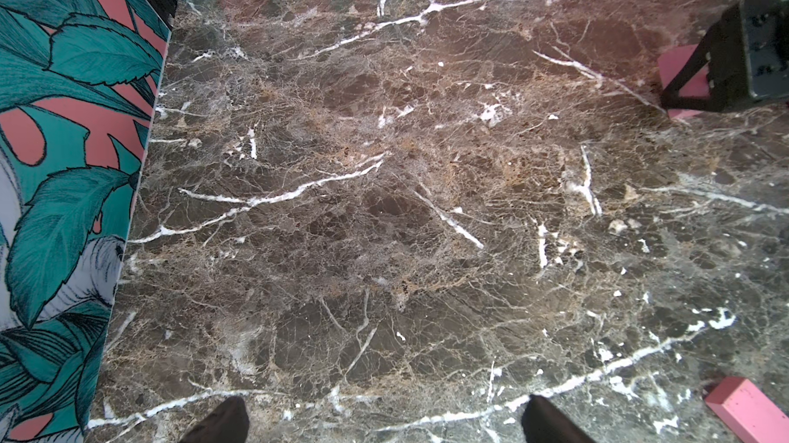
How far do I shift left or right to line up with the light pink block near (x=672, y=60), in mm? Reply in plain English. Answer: The horizontal offset in the image from the tool tip to the light pink block near (x=672, y=60) is 289 mm to the right.
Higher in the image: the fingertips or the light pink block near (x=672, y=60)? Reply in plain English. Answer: The light pink block near (x=672, y=60) is higher in the image.
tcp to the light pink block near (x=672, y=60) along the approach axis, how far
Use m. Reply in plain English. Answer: Looking down the gripper's axis, the fingertips are behind the light pink block near (x=672, y=60) by 0.277 m.
